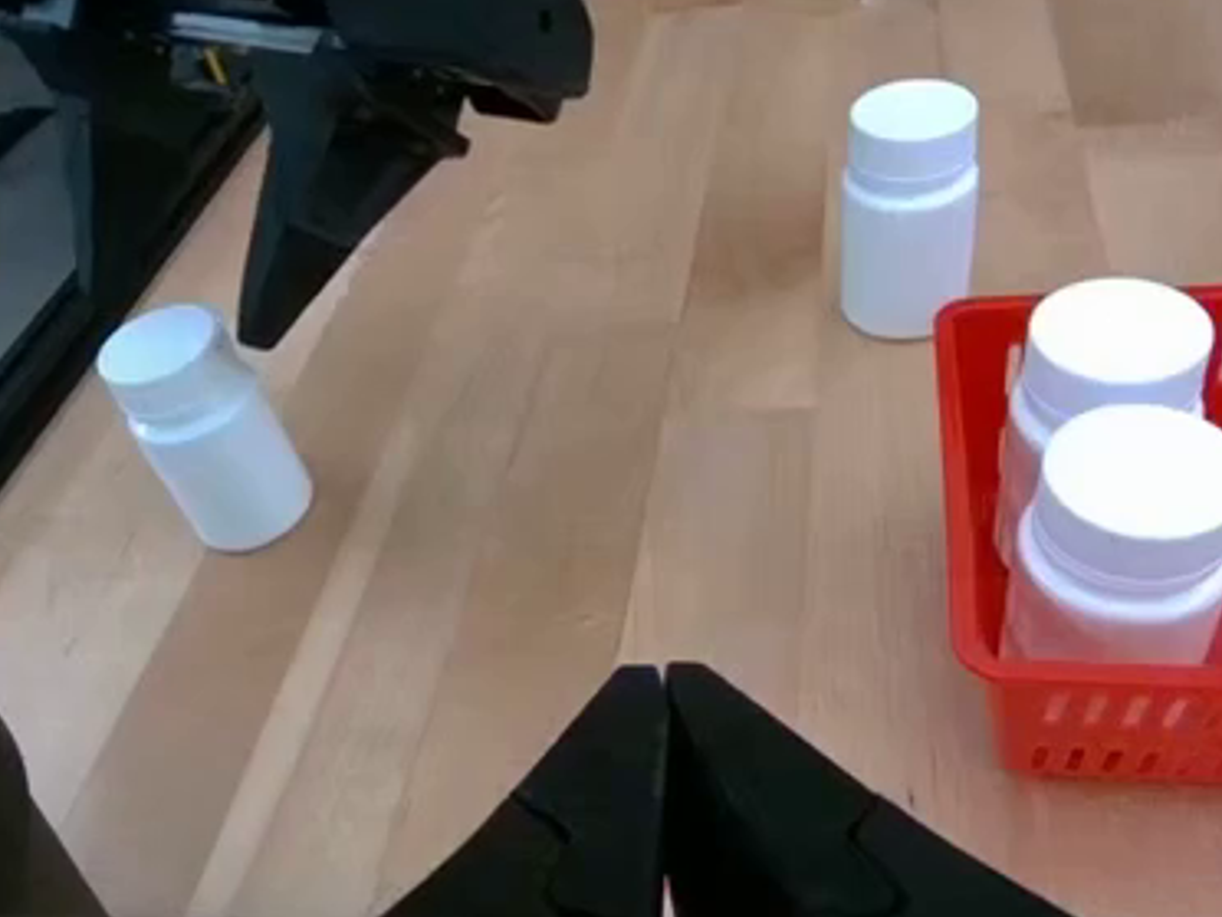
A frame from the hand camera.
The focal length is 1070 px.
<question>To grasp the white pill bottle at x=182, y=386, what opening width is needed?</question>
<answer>0.038 m</answer>
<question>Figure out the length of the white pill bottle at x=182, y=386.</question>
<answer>0.075 m</answer>
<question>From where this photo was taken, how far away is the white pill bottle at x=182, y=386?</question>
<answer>0.291 m</answer>
